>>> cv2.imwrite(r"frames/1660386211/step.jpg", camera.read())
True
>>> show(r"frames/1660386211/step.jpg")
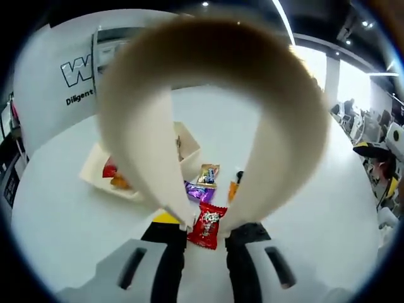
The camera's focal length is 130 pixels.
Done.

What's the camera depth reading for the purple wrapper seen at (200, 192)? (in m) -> 0.150 metres.
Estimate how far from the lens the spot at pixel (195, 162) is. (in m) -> 0.184 metres.
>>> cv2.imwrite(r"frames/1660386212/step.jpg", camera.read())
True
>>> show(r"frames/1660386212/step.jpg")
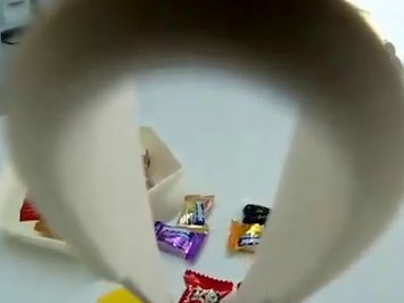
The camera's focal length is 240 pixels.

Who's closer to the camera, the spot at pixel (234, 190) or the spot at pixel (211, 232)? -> The spot at pixel (211, 232).
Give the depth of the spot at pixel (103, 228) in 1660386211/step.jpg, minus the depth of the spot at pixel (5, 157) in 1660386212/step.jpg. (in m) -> -0.206 metres.
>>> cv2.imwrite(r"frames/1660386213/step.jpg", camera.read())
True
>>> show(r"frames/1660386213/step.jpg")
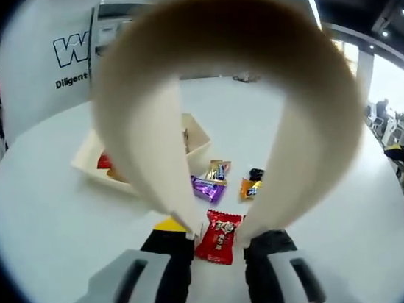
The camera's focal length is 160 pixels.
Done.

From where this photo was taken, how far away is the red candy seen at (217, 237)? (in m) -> 0.108 metres.
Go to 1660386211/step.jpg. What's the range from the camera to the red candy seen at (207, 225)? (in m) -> 0.110 metres.
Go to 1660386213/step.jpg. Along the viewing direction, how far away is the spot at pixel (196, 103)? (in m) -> 0.466 metres.
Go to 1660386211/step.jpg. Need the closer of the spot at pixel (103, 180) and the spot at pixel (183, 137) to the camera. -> The spot at pixel (103, 180).
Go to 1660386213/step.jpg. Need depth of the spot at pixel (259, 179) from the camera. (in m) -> 0.167 metres.
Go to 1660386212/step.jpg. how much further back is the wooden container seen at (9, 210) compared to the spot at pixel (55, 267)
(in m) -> 0.028 metres.
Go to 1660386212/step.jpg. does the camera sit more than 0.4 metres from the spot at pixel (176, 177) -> Nope.
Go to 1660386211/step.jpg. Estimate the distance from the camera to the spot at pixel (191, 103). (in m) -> 0.524 metres.
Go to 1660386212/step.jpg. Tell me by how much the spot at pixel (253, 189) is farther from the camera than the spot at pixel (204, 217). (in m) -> 0.048 metres.
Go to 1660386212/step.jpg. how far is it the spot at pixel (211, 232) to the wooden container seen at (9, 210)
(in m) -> 0.193 metres.
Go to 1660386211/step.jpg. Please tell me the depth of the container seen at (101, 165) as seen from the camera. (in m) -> 0.178 metres.
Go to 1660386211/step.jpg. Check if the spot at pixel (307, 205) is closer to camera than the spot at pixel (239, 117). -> Yep.
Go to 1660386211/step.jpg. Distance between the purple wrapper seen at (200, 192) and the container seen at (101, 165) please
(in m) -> 0.176 metres.
